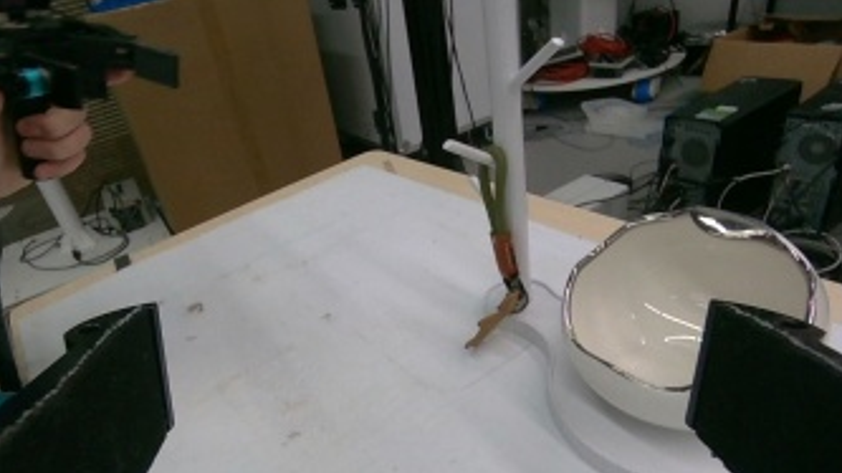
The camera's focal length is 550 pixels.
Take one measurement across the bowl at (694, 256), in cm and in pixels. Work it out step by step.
True span ~ 12.6 cm
Opposite edges: (584, 380), (779, 235)
Apparent span = sqrt((779 - 584)**2 + (380 - 235)**2) = 243 px
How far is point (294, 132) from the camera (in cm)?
210.1
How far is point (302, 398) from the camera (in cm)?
43.1
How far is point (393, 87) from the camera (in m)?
1.823
